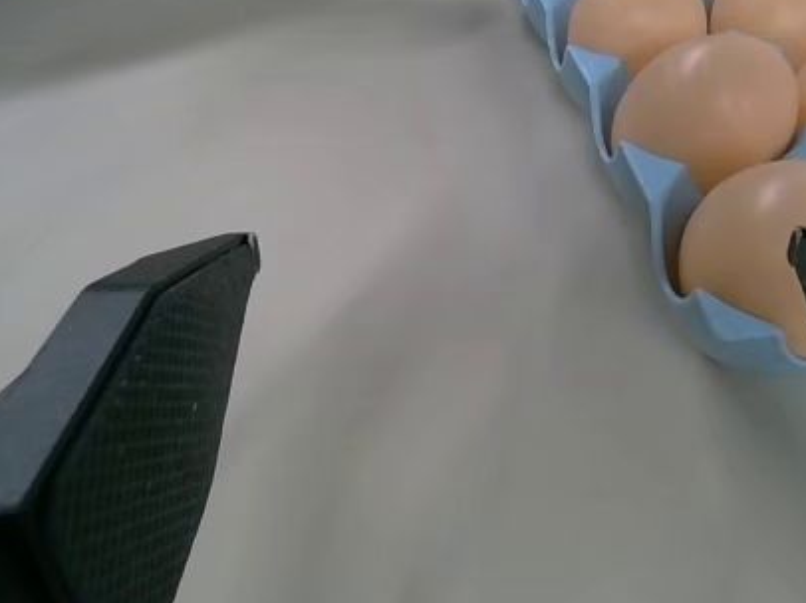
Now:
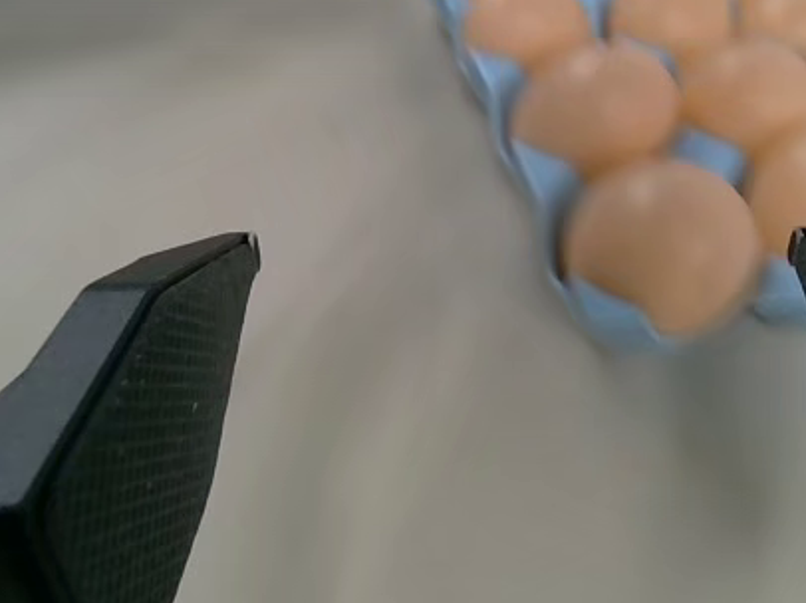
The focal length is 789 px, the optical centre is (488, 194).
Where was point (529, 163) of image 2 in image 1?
[638, 166]
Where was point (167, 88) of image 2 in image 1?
[251, 91]
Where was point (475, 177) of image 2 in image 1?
[571, 183]
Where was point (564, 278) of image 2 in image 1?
[683, 291]
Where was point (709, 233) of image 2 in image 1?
out of view
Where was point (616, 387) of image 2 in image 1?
[740, 414]
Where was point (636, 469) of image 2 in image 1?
[769, 507]
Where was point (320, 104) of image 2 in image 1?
[406, 106]
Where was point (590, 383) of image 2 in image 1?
[711, 409]
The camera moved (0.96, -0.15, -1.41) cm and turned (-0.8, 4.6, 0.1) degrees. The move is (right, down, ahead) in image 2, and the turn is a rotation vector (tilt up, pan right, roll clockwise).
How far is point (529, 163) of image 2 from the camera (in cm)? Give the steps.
Match in image 1: (638, 166)
Lens distortion: small
Without the rotation = (638, 166) rotated by (0.8, -4.6, -0.1) degrees = (573, 155)
Shift in x = 573 - 529 = 44 px
Pixels from centre = 573 - 488 = 85 px
Depth = (focal length * move right - pixels from centre * move ahead) / shift = (789 * 0.96 - 85 * (-1.41)) / 44 = (757.44 - (-119.85)) / 44 = 877.29 / 44 = 19.9 cm
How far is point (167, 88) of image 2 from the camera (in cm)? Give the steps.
Match in image 1: (251, 91)
Lens distortion: small
Without the rotation = (251, 91) rotated by (0.8, -4.6, -0.1) degrees = (179, 77)
Shift in x = 179 - 167 = 12 px
Pixels from centre = 179 - 488 = -309 px
Depth = (focal length * move right - pixels from centre * move ahead) / shift = (789 * 0.96 - (-309) * (-1.41)) / 12 = (757.44 - 435.69) / 12 = 321.75 / 12 = 26.8 cm
